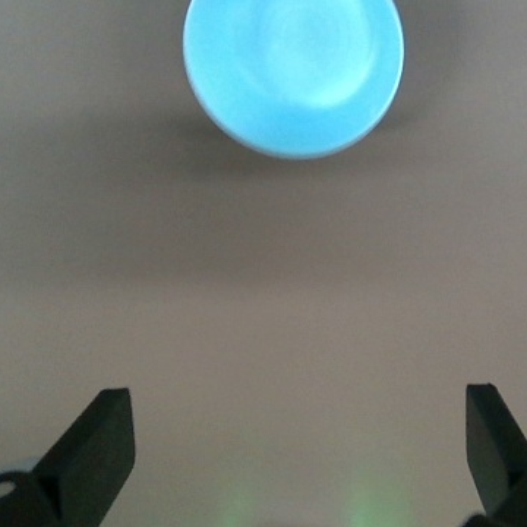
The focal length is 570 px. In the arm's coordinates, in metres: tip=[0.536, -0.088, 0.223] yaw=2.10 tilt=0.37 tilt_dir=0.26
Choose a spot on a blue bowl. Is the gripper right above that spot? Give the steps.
Blue bowl: at (293, 27)
Spot straight below the gripper: (349, 136)
Gap right in the image ≈ -0.036 m
Gap up in the image ≈ 0.059 m
Image right, in the arm's axes = (cos(yaw), sin(yaw)) = (cos(2.10), sin(2.10)) = (-0.505, 0.863)
Image up, in the arm's axes = (-sin(yaw), cos(yaw)) = (-0.863, -0.505)
Move = gap right · image right + gap up · image up = -0.036 · (-0.505, 0.863) + 0.059 · (-0.863, -0.505) = (-0.033, -0.061) m
New position = tip + move = (0.536, -0.088) + (-0.033, -0.061) = (0.503, -0.149) m
Distance to move = √((-0.033)² + (-0.061)²) = 0.069 m
Lined up (within 0.02 m)? 0.069 ≥ 0.02, so no
